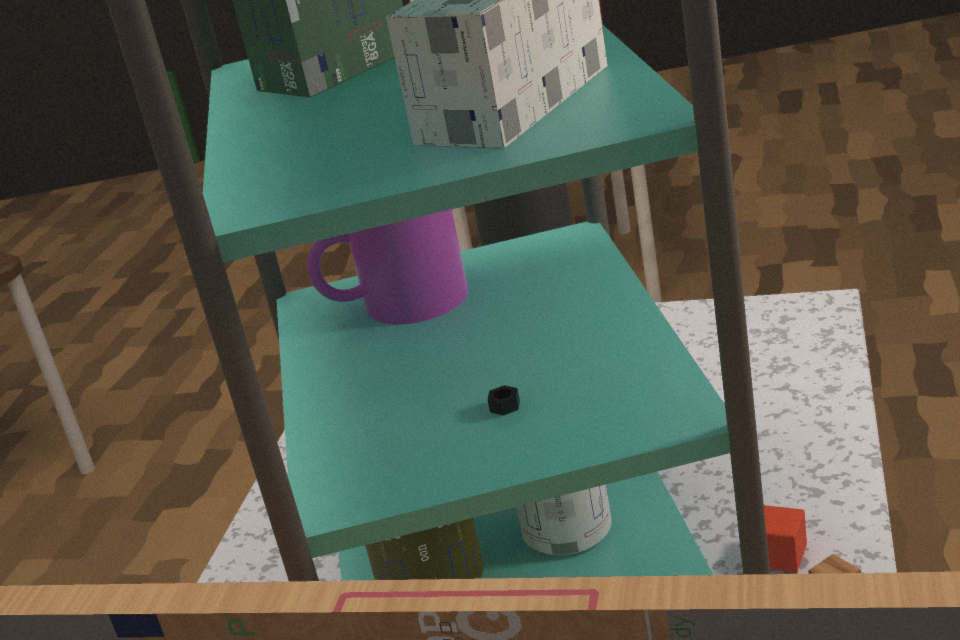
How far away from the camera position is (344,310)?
40.36 inches

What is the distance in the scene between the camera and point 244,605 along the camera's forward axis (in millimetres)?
549

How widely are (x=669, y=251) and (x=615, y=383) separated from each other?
83.55 inches

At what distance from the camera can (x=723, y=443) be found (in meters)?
0.782

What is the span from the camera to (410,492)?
2.569 feet

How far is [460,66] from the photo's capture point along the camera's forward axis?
0.697 metres

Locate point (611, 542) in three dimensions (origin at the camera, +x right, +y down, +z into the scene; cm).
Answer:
(10.5, 17.7, 102.3)

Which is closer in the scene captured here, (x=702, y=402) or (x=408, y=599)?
(x=408, y=599)

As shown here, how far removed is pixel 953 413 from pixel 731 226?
1633 mm

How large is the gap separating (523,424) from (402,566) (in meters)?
0.198

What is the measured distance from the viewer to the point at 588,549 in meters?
1.018

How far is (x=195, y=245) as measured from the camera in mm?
662

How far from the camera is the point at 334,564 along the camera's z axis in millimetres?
1088

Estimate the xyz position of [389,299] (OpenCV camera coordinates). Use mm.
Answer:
(-69, -16, 977)

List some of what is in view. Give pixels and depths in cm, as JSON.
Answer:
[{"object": "box", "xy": [491, 65], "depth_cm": 68.8}, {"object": "mug", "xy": [400, 269], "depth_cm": 96.2}]

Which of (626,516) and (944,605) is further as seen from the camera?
(626,516)

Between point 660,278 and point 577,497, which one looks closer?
point 577,497

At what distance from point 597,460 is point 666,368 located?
0.361 ft
